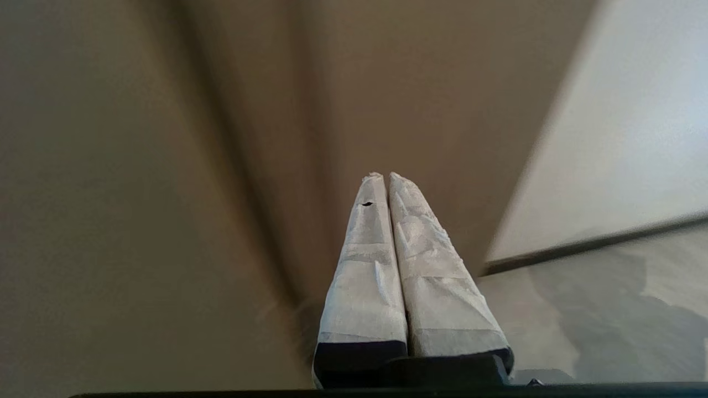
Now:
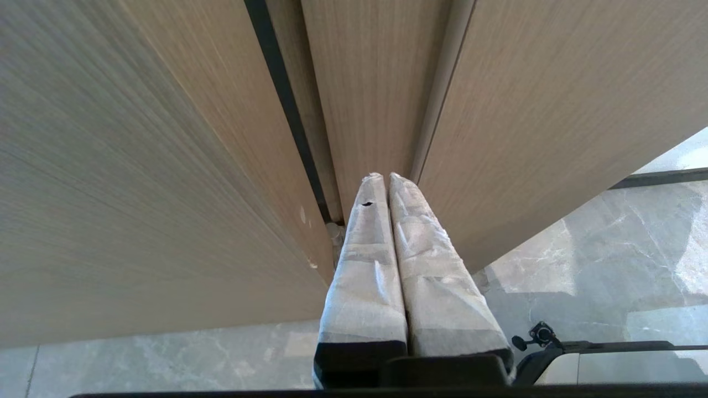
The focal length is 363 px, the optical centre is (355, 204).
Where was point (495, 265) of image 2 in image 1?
hidden
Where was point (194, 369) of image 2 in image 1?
out of view
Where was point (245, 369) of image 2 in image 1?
out of view
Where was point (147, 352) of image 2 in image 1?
out of view
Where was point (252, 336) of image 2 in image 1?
out of view
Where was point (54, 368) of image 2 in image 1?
out of view
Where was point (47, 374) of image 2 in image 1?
out of view
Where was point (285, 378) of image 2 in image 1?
out of view
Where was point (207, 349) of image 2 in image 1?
out of view
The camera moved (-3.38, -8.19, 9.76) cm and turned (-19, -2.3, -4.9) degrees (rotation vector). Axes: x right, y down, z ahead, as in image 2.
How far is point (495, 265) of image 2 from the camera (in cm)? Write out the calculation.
Match in image 1: hidden, so can't triangulate
Depth ≈ 70.6 cm
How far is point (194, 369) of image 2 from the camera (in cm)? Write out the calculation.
Match in image 1: out of view, so can't triangulate
Depth ≈ 67.9 cm
